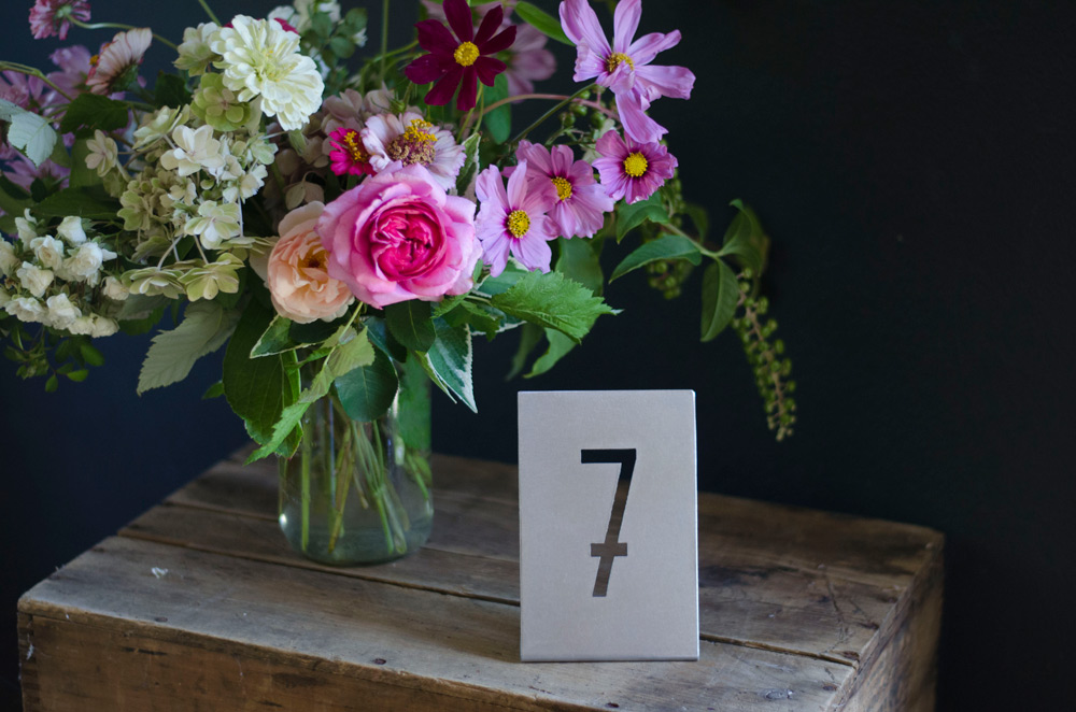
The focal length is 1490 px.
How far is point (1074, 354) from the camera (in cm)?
98.8
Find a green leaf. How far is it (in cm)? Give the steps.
Location: (253, 375)
Opposite edges: (248, 302), (259, 442)
Size in the image = sqrt((259 - 248)^2 + (442 - 302)^2) = 140 px
True size ≈ 8.1 cm
Depth = focal length * true size / size in the image = 1490 * 8.1 / 140 = 86.2 cm
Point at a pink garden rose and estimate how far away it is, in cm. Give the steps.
Location: (401, 238)
Opposite edges: (317, 227), (481, 251)
Size in the image = sqrt((481 - 317)^2 + (251 - 227)^2) = 166 px
True size ≈ 8.6 cm
Depth = focal length * true size / size in the image = 1490 * 8.6 / 166 = 77.2 cm
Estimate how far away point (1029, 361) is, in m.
1.003
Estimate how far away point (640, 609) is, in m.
0.879
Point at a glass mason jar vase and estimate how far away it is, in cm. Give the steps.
Location: (359, 483)
Opposite edges: (312, 558), (426, 382)
Size in the image = sqrt((426 - 312)^2 + (558 - 382)^2) = 210 px
True size ≈ 13.8 cm
Depth = focal length * true size / size in the image = 1490 * 13.8 / 210 = 97.9 cm
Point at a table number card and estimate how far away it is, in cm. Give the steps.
Location: (609, 526)
Opposite edges: (607, 390), (611, 659)
Size in the image = sqrt((611 - 607)^2 + (659 - 390)^2) = 269 px
True size ≈ 15.8 cm
Depth = focal length * true size / size in the image = 1490 * 15.8 / 269 = 87.5 cm
